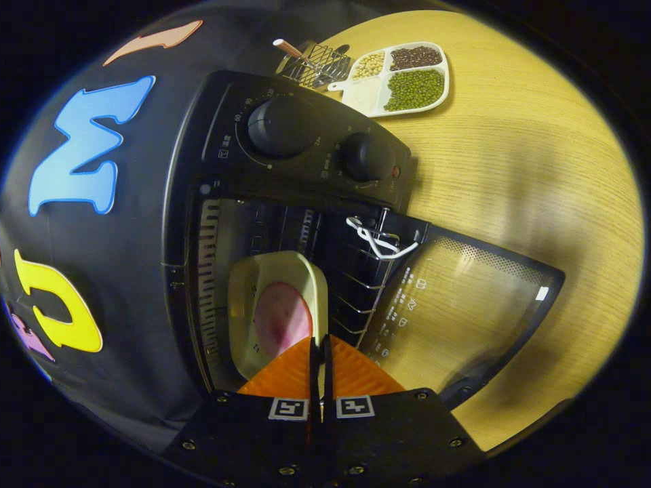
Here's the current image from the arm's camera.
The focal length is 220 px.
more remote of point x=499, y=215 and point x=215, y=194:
Point x=499, y=215
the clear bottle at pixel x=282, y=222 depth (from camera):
Not in frame
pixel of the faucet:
Faucet not found
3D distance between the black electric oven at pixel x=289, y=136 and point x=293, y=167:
2.2 centimetres
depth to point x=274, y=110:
8.1 centimetres
